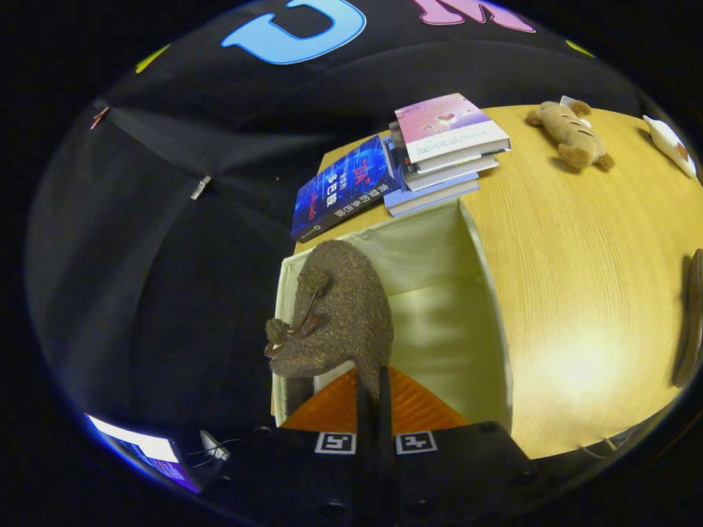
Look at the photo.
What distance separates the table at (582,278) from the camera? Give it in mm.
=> 199 millimeters.
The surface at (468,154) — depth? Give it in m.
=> 0.290 meters.
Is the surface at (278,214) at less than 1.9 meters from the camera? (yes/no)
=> Yes.
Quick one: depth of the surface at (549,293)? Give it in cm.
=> 22.3 centimeters.
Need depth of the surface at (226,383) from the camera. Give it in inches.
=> 26.9 inches.
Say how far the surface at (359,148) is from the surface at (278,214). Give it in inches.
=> 21.6 inches.
